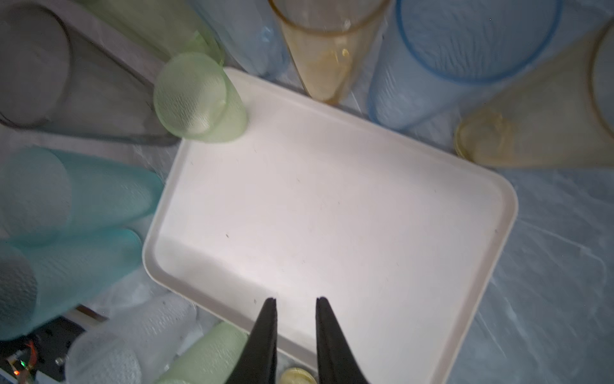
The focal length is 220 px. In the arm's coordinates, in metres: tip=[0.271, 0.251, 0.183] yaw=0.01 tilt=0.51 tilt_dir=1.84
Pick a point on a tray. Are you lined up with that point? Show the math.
Tray: pixel (320, 207)
Where the gripper would land: (317, 233)
Gap right in the picture ≈ 0.004 m
Gap up in the picture ≈ 0.030 m
Picture right, in the arm's axes = (cos(yaw), sin(yaw)) = (cos(0.01), sin(0.01)) = (1.000, 0.010)
Picture up, in the arm's axes = (-sin(yaw), cos(yaw)) = (-0.010, 1.000)
Move = gap right × picture right + gap up × picture up = 0.004 × (1.000, 0.010) + 0.030 × (-0.010, 1.000) = (0.004, 0.030) m
Goal = tip + move = (0.271, 0.251) + (0.004, 0.030) = (0.275, 0.281) m
Distance to move = √(0.004² + 0.030²) = 0.030 m
Lined up (within 0.02 m)? 0.030 ≥ 0.02, so no
